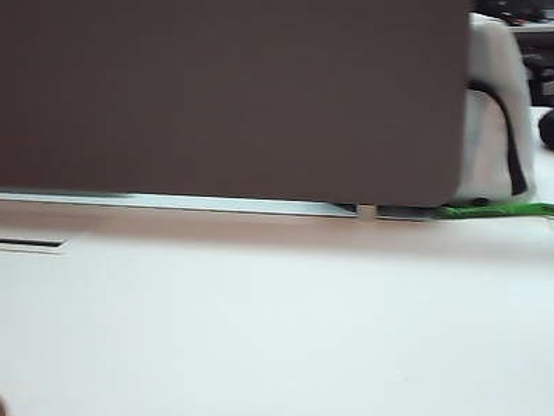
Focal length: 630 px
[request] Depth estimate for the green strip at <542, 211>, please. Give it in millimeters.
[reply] 744 millimeters.
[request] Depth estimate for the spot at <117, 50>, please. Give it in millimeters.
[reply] 720 millimeters.
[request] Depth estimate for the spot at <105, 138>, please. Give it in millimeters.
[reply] 765 millimeters.
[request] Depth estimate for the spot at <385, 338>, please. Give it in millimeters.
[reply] 497 millimeters.
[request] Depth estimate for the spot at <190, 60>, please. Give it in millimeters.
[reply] 707 millimeters.
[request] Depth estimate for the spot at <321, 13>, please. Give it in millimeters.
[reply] 661 millimeters.
